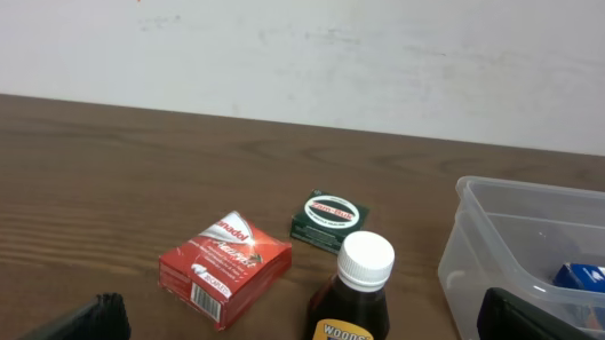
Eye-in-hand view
(1) Suppose the right arm holds the red box located at 219,270 and the left arm holds the white cap located at 366,255, each across its width. Which arm has its fingers closer together, right arm or left arm?
Solution: left arm
(2) Which of the red box located at 219,270 or the white cap located at 366,255 would be the wrong answer to 'which is smaller in real life?'
Solution: the red box
